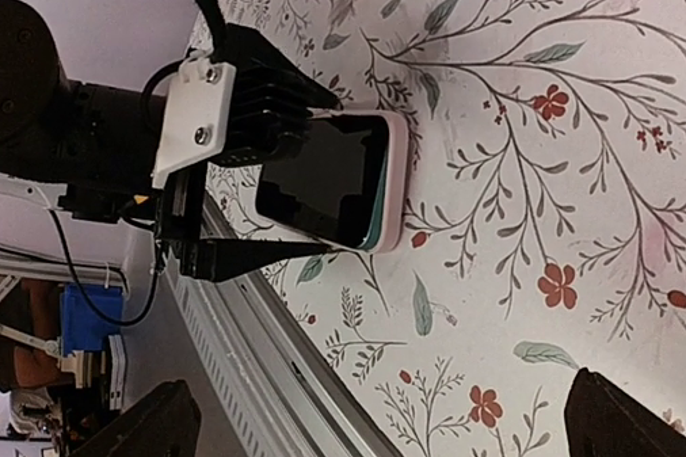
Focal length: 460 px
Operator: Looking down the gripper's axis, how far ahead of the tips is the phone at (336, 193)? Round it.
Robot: 16 centimetres
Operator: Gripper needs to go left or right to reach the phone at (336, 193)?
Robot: Left
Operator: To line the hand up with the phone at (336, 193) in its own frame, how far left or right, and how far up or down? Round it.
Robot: Left by 2 centimetres; down by 3 centimetres
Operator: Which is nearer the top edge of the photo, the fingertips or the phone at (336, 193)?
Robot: The phone at (336, 193)
